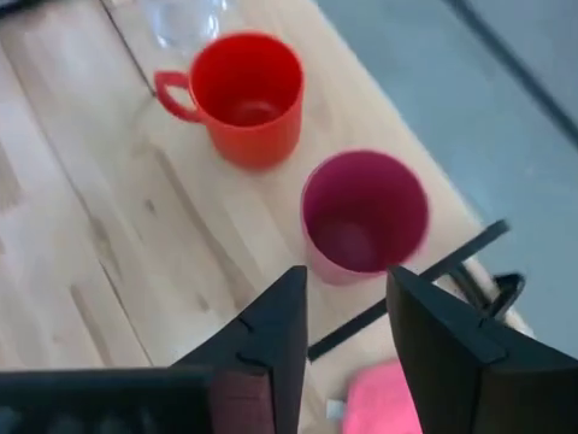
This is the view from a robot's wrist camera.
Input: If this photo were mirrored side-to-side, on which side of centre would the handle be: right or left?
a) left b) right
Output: b) right
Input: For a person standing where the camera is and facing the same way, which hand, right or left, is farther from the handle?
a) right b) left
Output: a) right
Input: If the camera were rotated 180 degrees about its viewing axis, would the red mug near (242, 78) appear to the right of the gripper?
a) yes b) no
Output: a) yes
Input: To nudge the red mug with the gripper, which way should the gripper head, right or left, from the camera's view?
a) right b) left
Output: b) left
